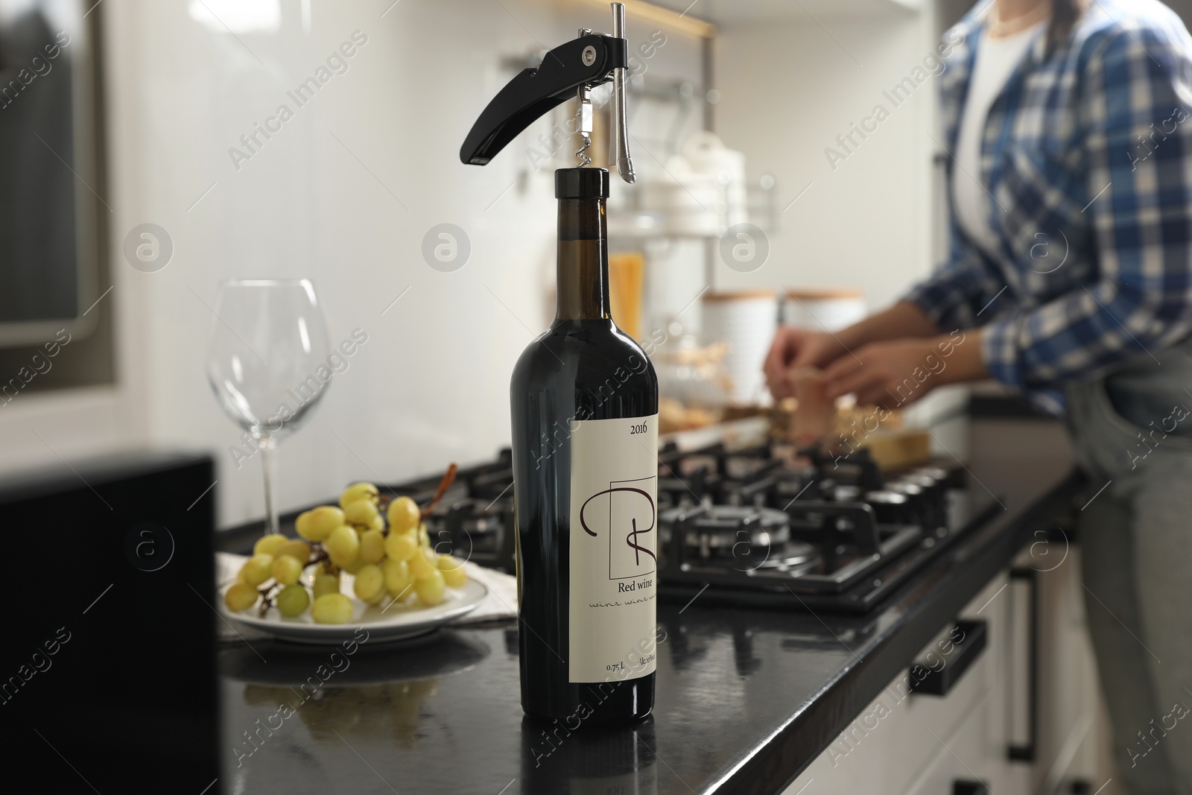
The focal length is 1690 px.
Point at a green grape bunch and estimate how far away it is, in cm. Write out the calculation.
Position in the image: (349, 550)
Opposite edges: (224, 595), (463, 562)
Size in the image = √((463 - 224)² + (595 - 562)²) = 241 px
Actual size ≈ 16.6 cm
Depth = focal length · actual size / size in the image = 1690 · 16.6 / 241 = 116.4 cm
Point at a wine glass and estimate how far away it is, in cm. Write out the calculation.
Position in the image: (267, 363)
Opposite edges: (267, 279), (272, 532)
Size in the image = √((272 - 267)² + (532 - 279)²) = 253 px
Actual size ≈ 20.5 cm
Depth = focal length · actual size / size in the image = 1690 · 20.5 / 253 = 136.9 cm
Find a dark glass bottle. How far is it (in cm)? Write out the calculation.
Position in the image: (587, 449)
Opposite edges: (582, 168), (587, 721)
Size in the image = √((587 - 582)² + (721 - 168)²) = 553 px
Actual size ≈ 32.1 cm
Depth = focal length · actual size / size in the image = 1690 · 32.1 / 553 = 98.1 cm
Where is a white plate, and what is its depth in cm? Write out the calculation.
Position in the image: (363, 618)
Opposite edges: (222, 615), (474, 608)
Size in the image = √((474 - 222)² + (615 - 608)²) = 252 px
Actual size ≈ 17.1 cm
Depth = focal length · actual size / size in the image = 1690 · 17.1 / 252 = 114.7 cm
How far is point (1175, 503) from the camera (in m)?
1.68
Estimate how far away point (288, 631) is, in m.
1.13
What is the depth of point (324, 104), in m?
1.62
